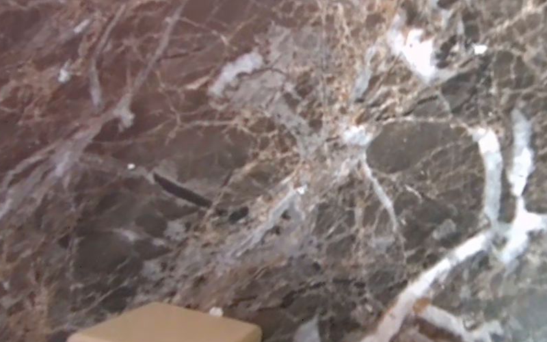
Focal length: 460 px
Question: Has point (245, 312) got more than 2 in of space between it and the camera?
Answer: Yes.

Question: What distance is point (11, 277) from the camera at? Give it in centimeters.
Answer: 14.5 cm.

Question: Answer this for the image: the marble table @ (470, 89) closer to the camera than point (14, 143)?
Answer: Yes.

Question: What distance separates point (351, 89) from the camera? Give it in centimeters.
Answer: 11.7 cm.

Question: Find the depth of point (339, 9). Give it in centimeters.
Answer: 11.9 cm.

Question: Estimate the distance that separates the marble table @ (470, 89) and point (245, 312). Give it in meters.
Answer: 0.077 m.

